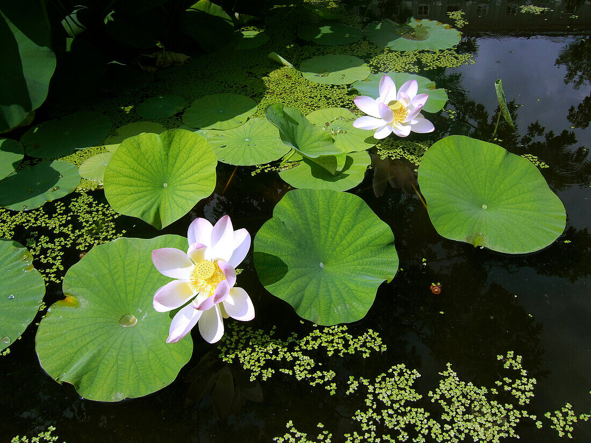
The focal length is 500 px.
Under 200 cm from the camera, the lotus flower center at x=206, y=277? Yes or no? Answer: yes
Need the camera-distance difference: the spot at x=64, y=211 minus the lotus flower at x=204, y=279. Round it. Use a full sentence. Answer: The front-to-back separation from the lotus flower at x=204, y=279 back to the spot at x=64, y=211 is 34 cm.
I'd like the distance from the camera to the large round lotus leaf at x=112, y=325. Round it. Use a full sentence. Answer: Looking through the camera, the large round lotus leaf at x=112, y=325 is about 82 cm away.
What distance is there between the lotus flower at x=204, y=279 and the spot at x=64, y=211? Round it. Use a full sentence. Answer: The straight-line distance between the lotus flower at x=204, y=279 and the spot at x=64, y=211 is 52 cm.
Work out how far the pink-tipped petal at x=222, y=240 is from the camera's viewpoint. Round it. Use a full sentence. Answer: The camera is separated from the pink-tipped petal at x=222, y=240 by 83 cm.
